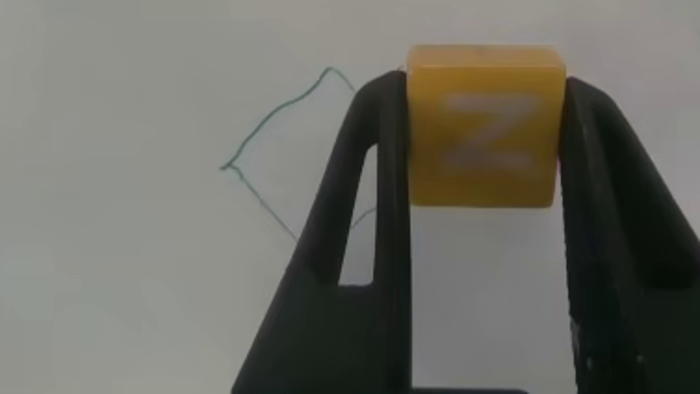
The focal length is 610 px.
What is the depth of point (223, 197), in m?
0.197
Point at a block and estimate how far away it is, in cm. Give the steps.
Pixel: (485, 90)
Opposite edges: (486, 47), (486, 207)
Size in pixels = 207 − 47 = 160 px
Physical size ≈ 3.3 cm
Distance = focal length × physical size ÷ size in pixels = 610 × 3.3 ÷ 160 = 12.6 cm
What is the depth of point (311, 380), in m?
0.069
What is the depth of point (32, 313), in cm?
20.5
